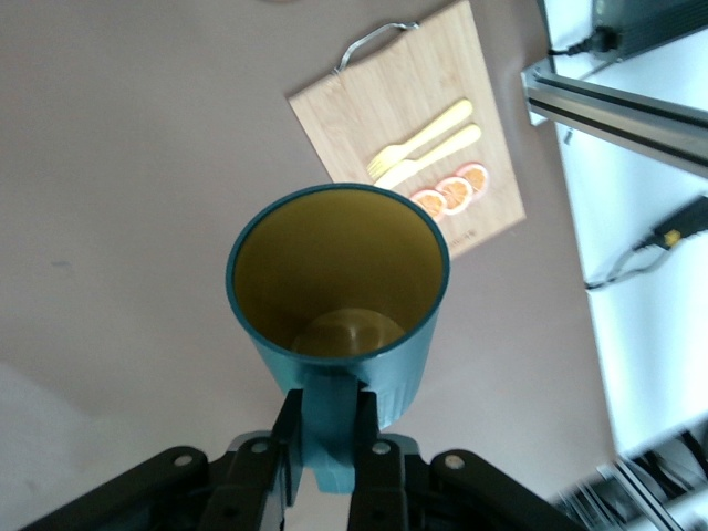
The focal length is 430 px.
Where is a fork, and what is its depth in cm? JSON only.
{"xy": [392, 154], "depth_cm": 56.3}
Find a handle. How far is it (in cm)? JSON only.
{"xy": [456, 115], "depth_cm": 55.6}
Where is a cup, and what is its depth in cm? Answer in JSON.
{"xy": [337, 271], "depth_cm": 21.6}
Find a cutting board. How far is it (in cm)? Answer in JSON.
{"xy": [372, 105], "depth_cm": 52.8}
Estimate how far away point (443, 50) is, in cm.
51.4
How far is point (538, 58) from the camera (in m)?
0.564
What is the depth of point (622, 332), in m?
0.948
